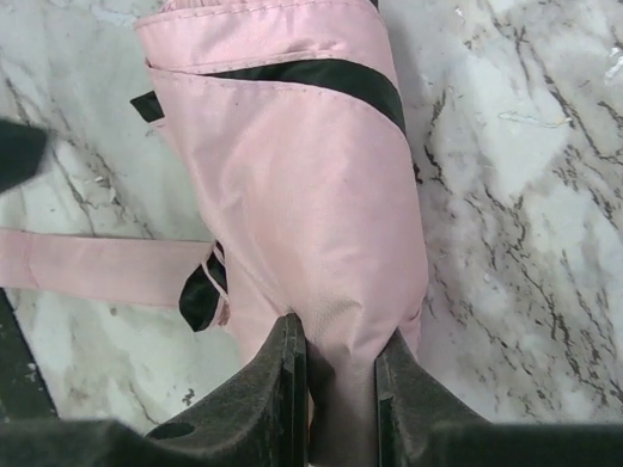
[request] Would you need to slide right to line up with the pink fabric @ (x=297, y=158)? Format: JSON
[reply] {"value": false}
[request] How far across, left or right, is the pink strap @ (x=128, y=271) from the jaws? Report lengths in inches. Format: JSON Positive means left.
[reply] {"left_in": 3.9}
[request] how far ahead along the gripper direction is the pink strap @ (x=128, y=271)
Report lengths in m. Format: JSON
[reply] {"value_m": 0.061}
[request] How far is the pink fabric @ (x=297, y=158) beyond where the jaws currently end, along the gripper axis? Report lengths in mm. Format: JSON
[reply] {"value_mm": 17}
